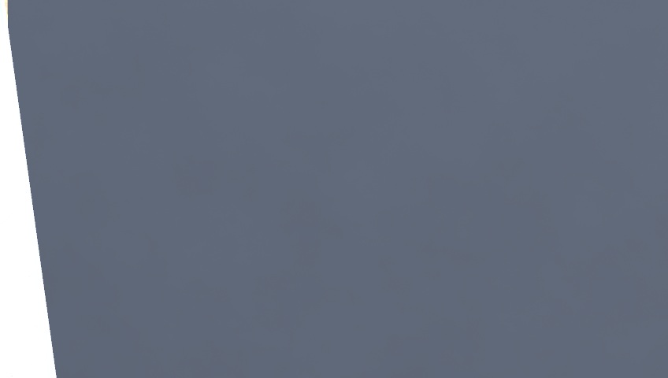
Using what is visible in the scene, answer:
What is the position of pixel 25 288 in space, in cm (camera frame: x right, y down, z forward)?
(-11.8, 3.8, 81.2)

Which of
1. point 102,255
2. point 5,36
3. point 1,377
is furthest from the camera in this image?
point 102,255

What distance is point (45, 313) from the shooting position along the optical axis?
0.840m

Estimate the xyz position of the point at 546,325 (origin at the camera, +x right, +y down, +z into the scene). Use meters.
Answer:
(0.132, 0.085, 1.316)

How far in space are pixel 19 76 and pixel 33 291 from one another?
1.666 feet

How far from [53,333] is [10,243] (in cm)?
62.3

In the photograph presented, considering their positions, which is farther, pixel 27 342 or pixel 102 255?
pixel 102 255

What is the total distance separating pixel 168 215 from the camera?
1.338 m

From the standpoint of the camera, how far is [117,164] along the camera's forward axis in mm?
1326

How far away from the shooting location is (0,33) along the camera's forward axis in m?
0.756

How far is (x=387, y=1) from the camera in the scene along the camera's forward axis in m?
1.223

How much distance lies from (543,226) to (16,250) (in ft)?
1.765

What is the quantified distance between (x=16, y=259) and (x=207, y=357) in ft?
1.953

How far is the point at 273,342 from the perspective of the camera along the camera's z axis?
1371mm

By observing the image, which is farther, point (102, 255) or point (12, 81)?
point (102, 255)

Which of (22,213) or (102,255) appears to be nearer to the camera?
(22,213)

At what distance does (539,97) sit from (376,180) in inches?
4.67

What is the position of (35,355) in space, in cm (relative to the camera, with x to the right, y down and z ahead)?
(-11.7, 6.5, 83.2)

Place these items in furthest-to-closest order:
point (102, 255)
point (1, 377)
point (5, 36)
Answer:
point (102, 255)
point (1, 377)
point (5, 36)

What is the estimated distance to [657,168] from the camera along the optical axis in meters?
1.240

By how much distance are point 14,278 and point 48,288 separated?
23.30 inches

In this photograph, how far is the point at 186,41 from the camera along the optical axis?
4.160ft

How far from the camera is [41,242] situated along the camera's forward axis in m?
1.372
